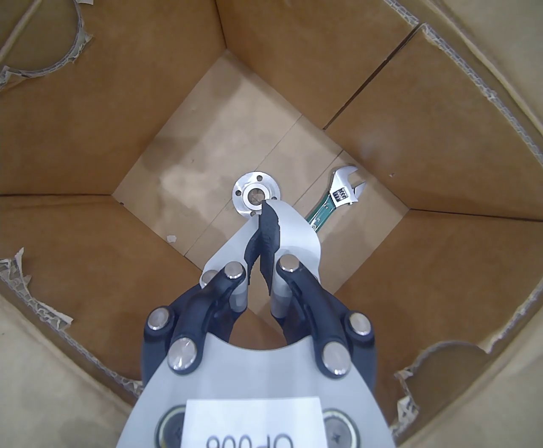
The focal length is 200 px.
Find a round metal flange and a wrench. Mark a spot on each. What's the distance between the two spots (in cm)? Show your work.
Round metal flange: at (255, 187), depth ~ 23.3 cm
Wrench: at (342, 193), depth ~ 23.1 cm
Difference in the image plane ~ 9.9 cm
Depth difference = 23.3 - 23.1 = 0.2 cm
Straight-line distance = sqrt(difference in the image plane**2 + depth difference**2) = sqrt(9.9**2 + 0.2**2) = 9.9 cm
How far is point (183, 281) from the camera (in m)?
0.213
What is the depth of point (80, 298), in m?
0.125
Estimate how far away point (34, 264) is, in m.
0.118
